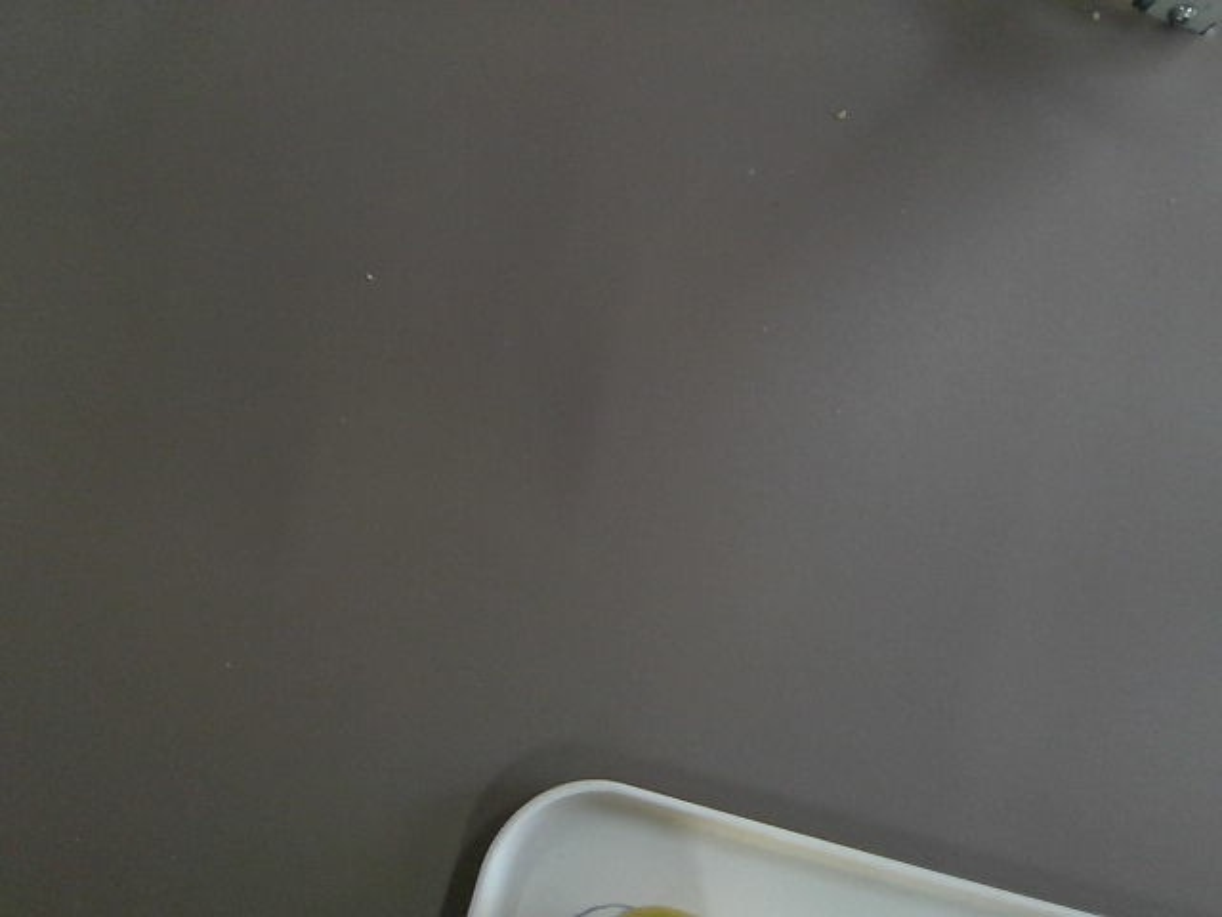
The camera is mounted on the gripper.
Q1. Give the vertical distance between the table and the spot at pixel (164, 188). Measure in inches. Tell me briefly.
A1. Its height is 0.0 inches.

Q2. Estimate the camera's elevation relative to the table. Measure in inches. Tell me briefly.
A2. It's 11.6 inches up.

